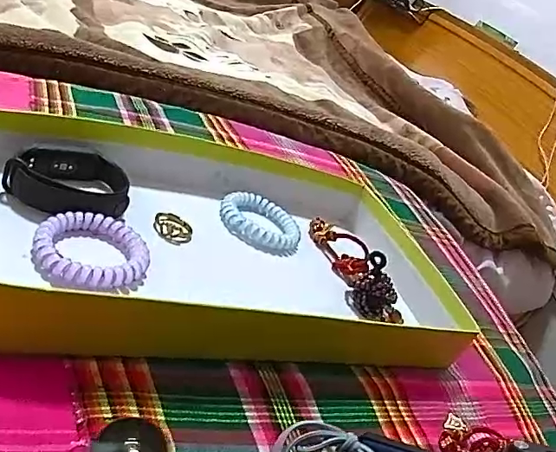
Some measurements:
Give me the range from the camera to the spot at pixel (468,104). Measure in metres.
1.657
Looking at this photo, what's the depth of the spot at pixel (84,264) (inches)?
8.4
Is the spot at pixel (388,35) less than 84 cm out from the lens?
no
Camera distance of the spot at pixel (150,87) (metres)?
0.561
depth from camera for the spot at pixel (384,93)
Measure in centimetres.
139.9
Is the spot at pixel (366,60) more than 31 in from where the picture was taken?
yes
